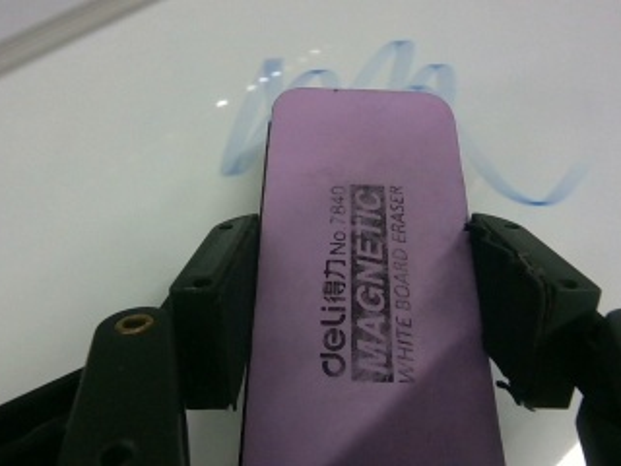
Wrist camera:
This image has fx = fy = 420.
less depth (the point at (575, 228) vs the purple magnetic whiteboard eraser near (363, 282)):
The purple magnetic whiteboard eraser near (363, 282).
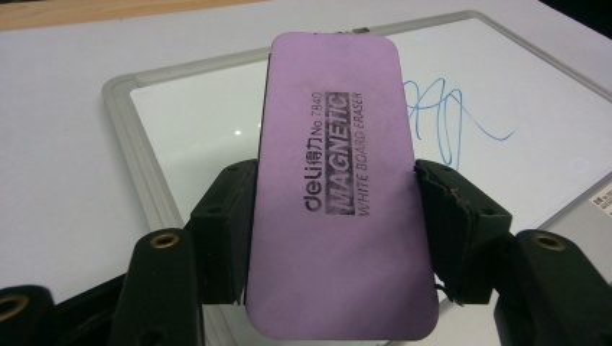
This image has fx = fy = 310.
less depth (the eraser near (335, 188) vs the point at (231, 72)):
The eraser near (335, 188).
